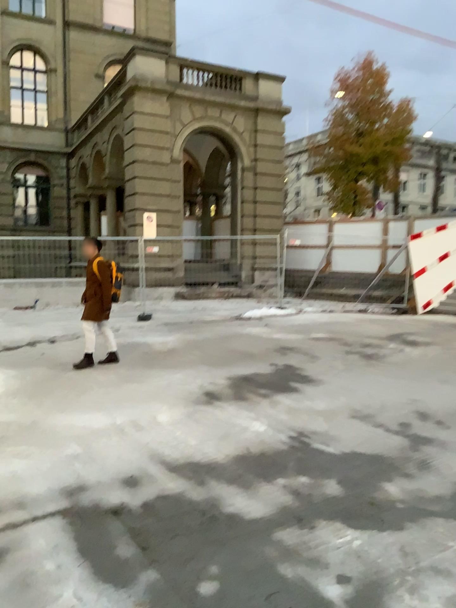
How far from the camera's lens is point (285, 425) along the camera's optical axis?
173 inches

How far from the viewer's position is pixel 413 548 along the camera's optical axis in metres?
2.51

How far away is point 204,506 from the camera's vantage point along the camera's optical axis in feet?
9.76

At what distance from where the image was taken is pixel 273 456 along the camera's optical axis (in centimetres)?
373

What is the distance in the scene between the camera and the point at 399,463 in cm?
355

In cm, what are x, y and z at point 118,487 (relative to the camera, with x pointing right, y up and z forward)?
(-70, -122, 325)

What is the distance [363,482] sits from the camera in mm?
3268

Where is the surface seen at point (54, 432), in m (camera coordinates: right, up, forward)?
(-1.46, -1.14, 4.27)

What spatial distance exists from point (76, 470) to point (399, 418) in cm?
274

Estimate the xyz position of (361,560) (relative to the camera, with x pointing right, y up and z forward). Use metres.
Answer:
(0.64, -1.27, 2.43)

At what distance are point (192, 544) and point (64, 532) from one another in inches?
28.3

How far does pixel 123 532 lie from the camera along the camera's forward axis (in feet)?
8.88

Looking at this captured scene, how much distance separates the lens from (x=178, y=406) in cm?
497

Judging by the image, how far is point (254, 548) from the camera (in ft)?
8.30
